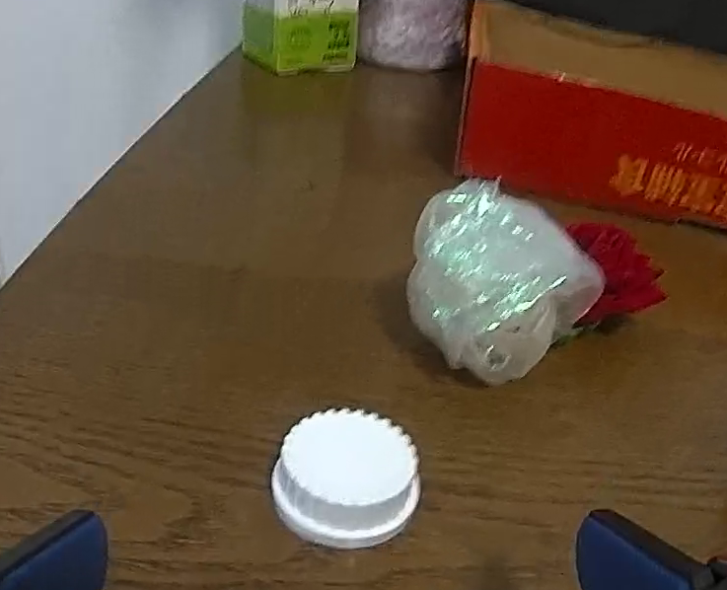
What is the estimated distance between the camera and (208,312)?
28.0cm

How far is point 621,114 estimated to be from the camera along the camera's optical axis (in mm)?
370

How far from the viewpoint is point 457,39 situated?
60.5 cm

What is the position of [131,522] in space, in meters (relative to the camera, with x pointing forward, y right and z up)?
(0.191, -0.064, -0.063)

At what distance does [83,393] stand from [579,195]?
287 mm

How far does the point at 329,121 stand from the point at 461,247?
0.26 metres

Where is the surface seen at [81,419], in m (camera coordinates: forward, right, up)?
(0.222, -0.090, -0.039)

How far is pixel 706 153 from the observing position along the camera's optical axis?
371 millimetres

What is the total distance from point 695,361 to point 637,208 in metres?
0.14

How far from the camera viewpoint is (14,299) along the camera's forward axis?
274 mm

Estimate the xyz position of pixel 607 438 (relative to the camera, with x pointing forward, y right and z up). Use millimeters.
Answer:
(241, 84, -49)

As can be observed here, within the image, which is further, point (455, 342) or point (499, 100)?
point (499, 100)

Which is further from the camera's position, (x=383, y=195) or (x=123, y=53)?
(x=123, y=53)

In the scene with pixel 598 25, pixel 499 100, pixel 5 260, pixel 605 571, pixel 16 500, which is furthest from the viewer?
pixel 5 260

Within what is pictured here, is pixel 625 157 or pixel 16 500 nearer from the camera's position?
pixel 16 500

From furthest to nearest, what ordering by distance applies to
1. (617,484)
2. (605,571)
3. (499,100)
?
(499,100) → (617,484) → (605,571)

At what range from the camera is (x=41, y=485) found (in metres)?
0.20

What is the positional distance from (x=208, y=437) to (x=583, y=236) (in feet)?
0.56

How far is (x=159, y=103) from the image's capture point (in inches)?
30.11

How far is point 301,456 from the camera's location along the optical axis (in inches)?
7.74

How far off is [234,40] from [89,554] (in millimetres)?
680

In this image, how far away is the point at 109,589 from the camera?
171mm
